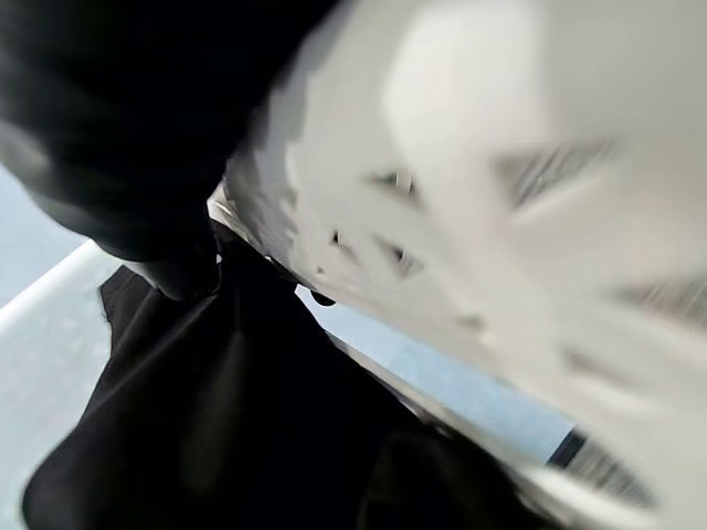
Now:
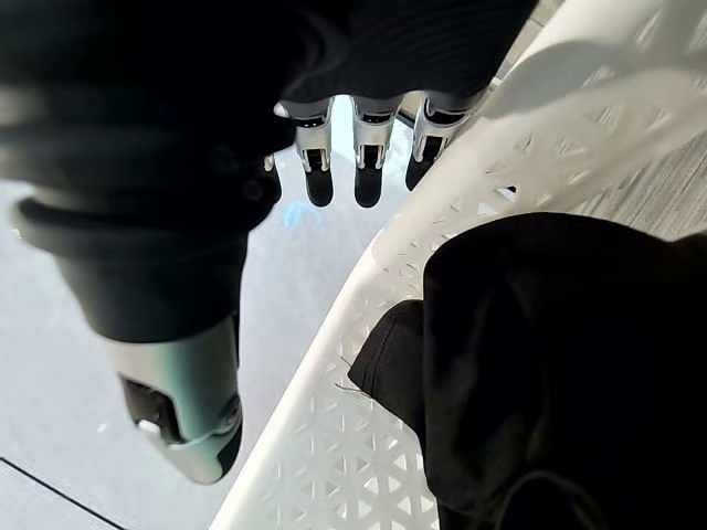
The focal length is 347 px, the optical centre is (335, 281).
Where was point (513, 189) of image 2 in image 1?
moved
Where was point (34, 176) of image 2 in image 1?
on the gripper
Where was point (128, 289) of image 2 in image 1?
on the gripper
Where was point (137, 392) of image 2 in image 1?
on the gripper
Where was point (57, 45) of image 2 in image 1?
on the gripper
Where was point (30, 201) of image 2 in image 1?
on the gripper
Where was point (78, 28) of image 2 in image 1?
on the gripper
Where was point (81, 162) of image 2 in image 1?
on the gripper
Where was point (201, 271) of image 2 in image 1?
on the gripper
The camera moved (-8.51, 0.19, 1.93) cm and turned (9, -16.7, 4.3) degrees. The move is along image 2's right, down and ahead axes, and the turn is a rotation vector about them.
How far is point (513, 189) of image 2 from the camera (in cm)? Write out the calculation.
Same point in image 1: it moved, so can't triangulate
Estimated depth ≈ 13.6 cm
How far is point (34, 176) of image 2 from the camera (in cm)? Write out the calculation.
Same point in image 1: it moves with the camera, so can't triangulate
Estimated depth ≈ 4.6 cm
